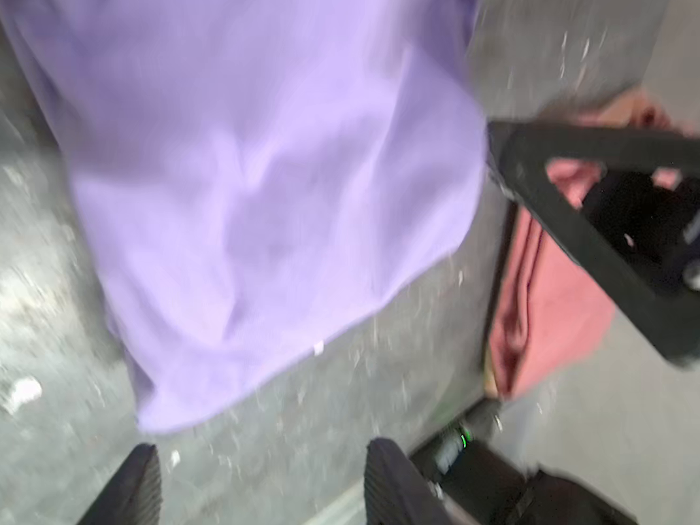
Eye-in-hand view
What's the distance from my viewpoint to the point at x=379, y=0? Around 13.4 centimetres.
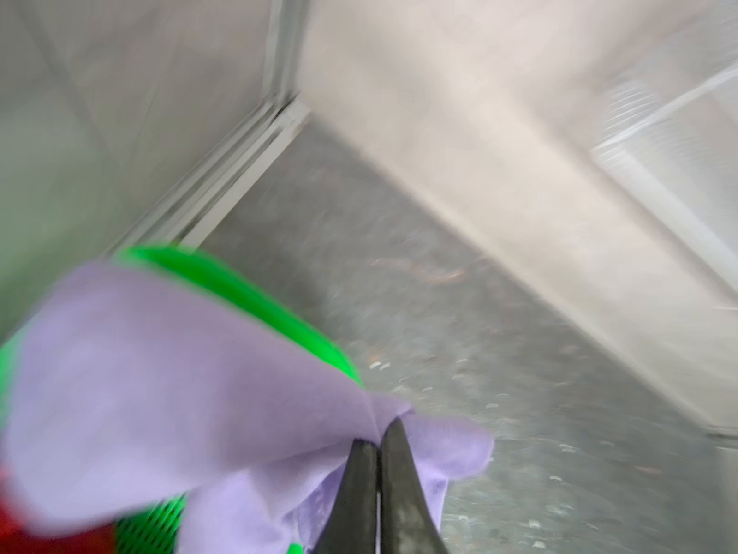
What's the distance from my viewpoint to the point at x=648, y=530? Around 54.3 centimetres.
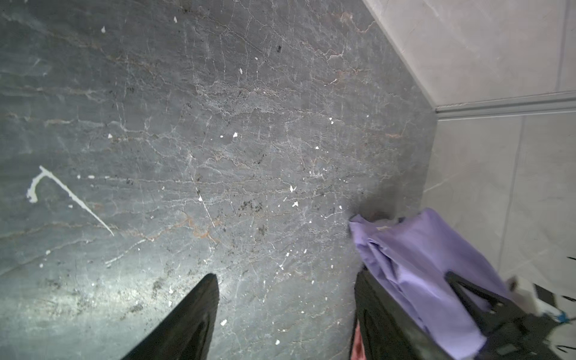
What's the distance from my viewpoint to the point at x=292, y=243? Around 31.0 centimetres.
